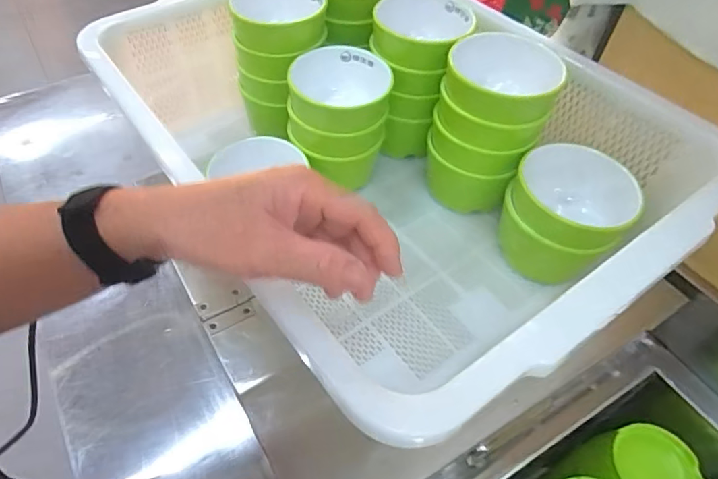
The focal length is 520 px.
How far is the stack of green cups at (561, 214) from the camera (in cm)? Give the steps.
Edges: (500, 214), (642, 214)
True size ≈ 14.1 cm
Size in pixels = 642 − 500 = 142 px
Depth = focal length × true size ÷ size in pixels = 520 × 14.1 ÷ 142 = 51.6 cm
